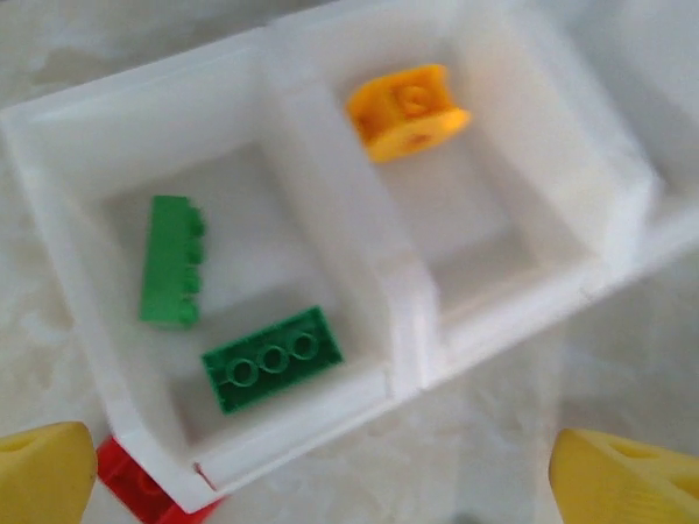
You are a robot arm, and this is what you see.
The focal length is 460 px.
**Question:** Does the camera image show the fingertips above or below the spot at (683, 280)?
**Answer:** below

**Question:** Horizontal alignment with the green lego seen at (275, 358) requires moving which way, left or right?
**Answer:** left

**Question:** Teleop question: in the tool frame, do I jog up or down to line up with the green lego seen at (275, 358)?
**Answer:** down

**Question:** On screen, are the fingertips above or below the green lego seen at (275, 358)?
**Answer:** below

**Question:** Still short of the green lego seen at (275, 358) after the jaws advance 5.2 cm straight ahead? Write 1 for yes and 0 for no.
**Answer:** 1

